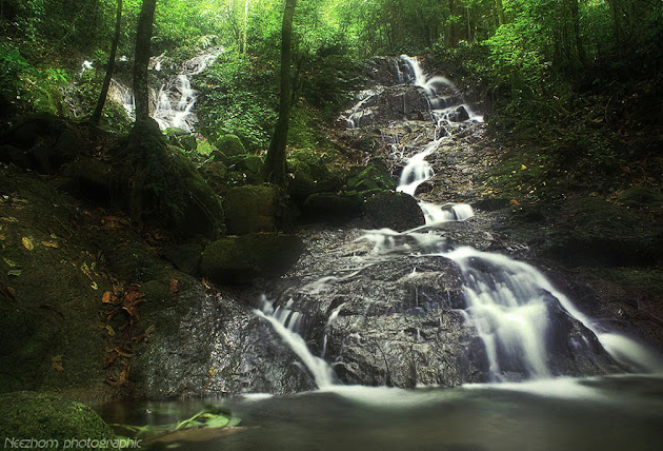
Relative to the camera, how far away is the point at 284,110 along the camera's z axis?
31.6 ft

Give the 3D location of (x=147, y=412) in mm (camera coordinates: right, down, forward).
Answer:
(-1898, 1932, 3842)

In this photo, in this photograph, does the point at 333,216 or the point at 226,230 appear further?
the point at 333,216

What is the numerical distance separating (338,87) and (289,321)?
656 inches

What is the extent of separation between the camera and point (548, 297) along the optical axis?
19.7 ft

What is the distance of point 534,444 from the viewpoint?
3.25 m

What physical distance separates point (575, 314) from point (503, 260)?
153 cm

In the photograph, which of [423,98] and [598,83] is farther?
[423,98]

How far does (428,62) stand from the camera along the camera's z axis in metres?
25.7

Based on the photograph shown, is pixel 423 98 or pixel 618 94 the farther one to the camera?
pixel 423 98

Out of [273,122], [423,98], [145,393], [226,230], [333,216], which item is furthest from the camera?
[423,98]

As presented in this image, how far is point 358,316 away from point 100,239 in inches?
164

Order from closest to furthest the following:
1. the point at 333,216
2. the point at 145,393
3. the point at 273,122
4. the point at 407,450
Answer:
the point at 407,450 → the point at 145,393 → the point at 333,216 → the point at 273,122

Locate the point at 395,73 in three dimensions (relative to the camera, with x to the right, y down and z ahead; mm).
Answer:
(4322, -10309, 25114)

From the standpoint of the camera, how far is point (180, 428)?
3479 mm

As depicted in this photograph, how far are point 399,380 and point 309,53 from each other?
13.7 metres

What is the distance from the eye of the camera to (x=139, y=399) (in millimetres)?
4189

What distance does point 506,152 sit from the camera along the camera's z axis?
13.5m

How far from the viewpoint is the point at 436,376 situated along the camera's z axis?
16.1 feet

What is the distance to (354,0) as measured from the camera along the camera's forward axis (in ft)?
96.4

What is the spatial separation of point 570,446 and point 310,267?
518cm

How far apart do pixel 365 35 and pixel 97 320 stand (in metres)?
34.7

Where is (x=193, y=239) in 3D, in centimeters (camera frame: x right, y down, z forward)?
(-269, 28, 722)
